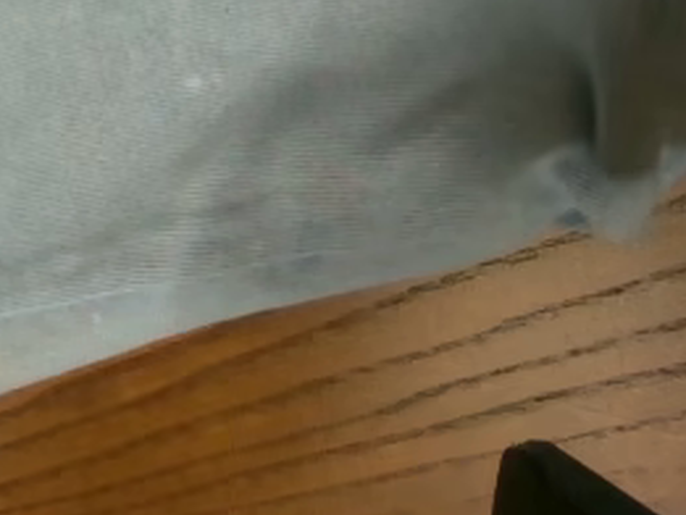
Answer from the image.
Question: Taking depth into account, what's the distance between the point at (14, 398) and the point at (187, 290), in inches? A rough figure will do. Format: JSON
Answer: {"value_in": 3}

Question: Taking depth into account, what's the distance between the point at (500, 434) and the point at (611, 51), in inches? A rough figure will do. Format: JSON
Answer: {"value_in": 3}

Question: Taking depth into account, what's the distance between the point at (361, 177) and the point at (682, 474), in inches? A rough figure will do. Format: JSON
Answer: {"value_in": 3}

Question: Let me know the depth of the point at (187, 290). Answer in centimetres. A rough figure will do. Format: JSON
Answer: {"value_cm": 16}

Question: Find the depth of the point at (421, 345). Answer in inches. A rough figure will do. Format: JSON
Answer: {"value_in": 7}

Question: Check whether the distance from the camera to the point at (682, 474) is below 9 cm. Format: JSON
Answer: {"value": false}

